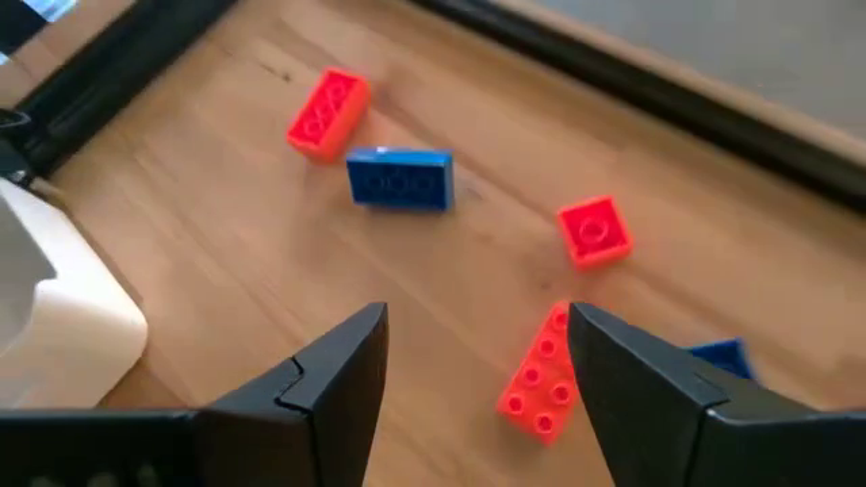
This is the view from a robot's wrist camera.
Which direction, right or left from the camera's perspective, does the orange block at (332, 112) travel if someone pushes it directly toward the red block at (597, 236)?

Right

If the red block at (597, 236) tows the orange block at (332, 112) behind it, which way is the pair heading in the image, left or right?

Right

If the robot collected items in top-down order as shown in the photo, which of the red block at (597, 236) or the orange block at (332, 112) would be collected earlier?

The orange block

